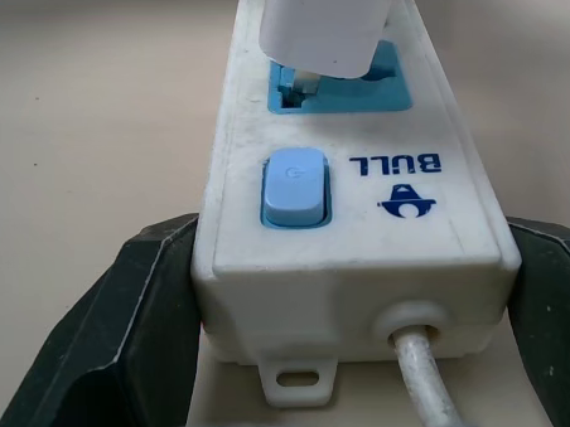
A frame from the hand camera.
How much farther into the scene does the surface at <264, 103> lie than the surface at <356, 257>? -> About 27 millimetres
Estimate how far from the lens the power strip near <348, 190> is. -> About 88 millimetres
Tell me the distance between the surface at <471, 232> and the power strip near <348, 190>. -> About 22 millimetres
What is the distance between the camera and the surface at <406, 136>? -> About 97 millimetres
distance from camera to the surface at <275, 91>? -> About 109 millimetres
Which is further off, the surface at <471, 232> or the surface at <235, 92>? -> The surface at <235, 92>
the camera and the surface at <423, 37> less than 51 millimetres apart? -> No
